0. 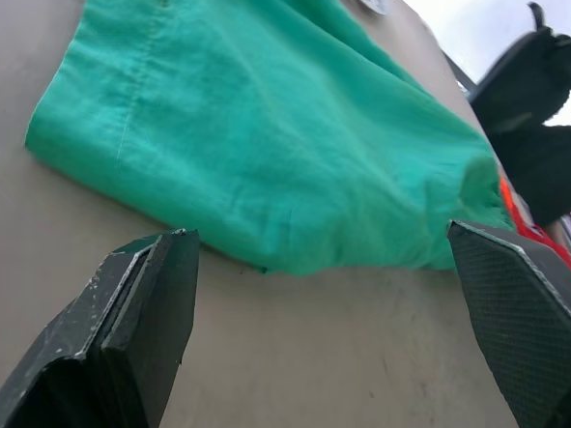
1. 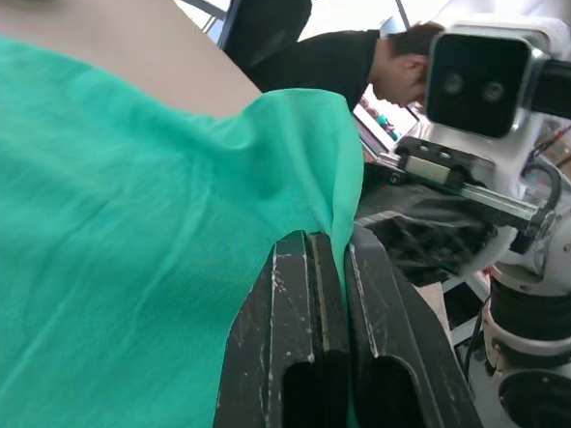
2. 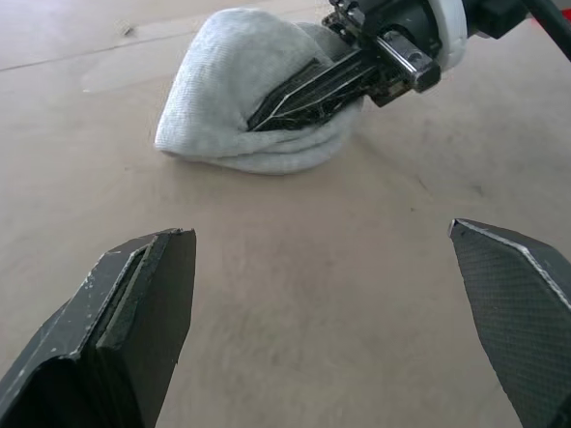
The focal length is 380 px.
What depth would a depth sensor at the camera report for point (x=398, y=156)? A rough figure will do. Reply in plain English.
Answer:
In this image, the depth of point (x=398, y=156) is roughly 232 mm.
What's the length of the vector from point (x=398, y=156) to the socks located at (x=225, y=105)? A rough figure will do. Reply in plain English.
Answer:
The direct distance between point (x=398, y=156) and the socks located at (x=225, y=105) works out to 108 mm.
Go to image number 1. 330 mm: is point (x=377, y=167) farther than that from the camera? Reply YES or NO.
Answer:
NO.
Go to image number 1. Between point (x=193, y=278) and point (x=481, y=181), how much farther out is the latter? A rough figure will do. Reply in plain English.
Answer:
The front-to-back separation from point (x=193, y=278) back to point (x=481, y=181) is 50 mm.
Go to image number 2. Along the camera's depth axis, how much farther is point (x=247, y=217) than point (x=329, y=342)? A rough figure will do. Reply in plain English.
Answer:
How much farther point (x=247, y=217) is than point (x=329, y=342) from the camera: 31 mm.
